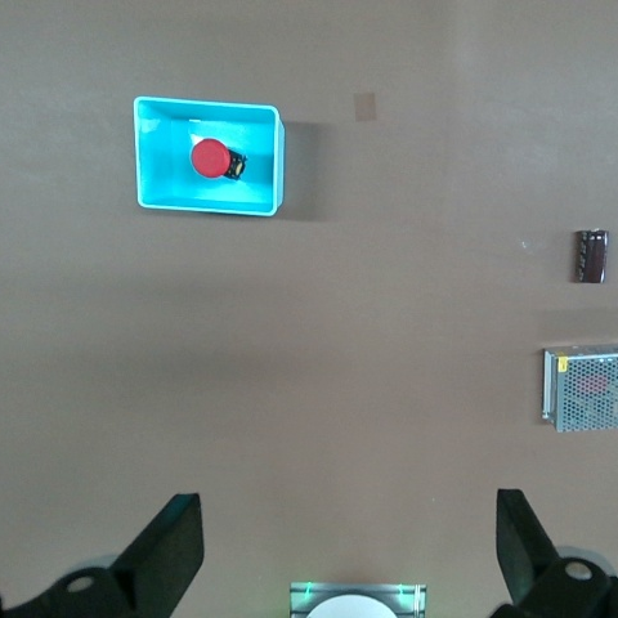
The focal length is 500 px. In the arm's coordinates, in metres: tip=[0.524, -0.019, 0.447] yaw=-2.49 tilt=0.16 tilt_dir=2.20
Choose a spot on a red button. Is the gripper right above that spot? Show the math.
Red button: at (209, 155)
Where the gripper would land: (376, 273)
Error right in the picture ~ -0.161 m
Error up in the picture ~ 0.137 m
Picture right, in the arm's axes = (cos(yaw), sin(yaw)) = (cos(-2.49), sin(-2.49)) = (-0.795, -0.606)
Picture up, in the arm's axes = (-sin(yaw), cos(yaw)) = (0.606, -0.795)
Move = error right * picture right + error up * picture up = -0.161 * (-0.795, -0.606) + 0.137 * (0.606, -0.795) = (0.211, -0.011) m
Goal = tip + move = (0.524, -0.019) + (0.211, -0.011) = (0.735, -0.030) m
Length of the move = sqrt(0.211**2 + (-0.011)**2) = 0.211 m
Lined up (within 0.02 m)? 0.211 >= 0.02, so no
